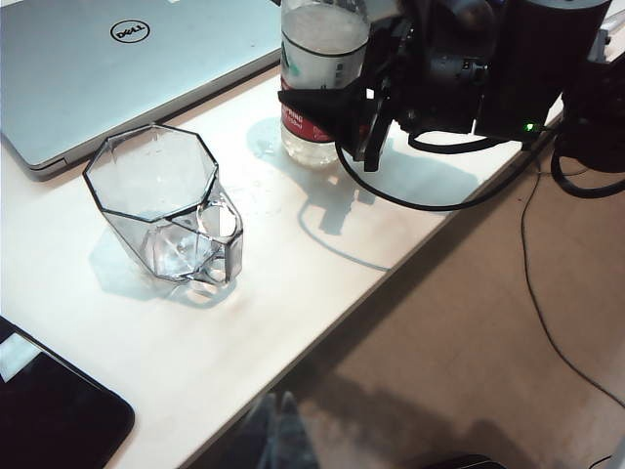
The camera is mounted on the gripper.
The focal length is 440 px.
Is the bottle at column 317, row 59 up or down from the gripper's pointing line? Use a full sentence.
In gripper coordinates, the vertical direction toward the bottle at column 317, row 59 is up.
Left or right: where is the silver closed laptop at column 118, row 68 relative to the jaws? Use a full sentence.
For alignment with the silver closed laptop at column 118, row 68, the direction of travel is left.
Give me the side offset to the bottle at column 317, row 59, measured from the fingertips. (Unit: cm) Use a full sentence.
Relative to the jaws, the side-to-side position of the bottle at column 317, row 59 is 0.4 centimeters to the right.
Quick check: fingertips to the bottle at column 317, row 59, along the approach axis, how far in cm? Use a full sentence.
The gripper's remaining advance to be level with the bottle at column 317, row 59 is 29.4 centimeters.
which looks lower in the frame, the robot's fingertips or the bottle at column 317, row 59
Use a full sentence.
The robot's fingertips are lower in the frame.
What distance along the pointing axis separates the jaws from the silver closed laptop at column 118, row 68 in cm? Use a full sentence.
Looking down the gripper's axis, the fingertips are behind the silver closed laptop at column 118, row 68 by 40.3 centimeters.
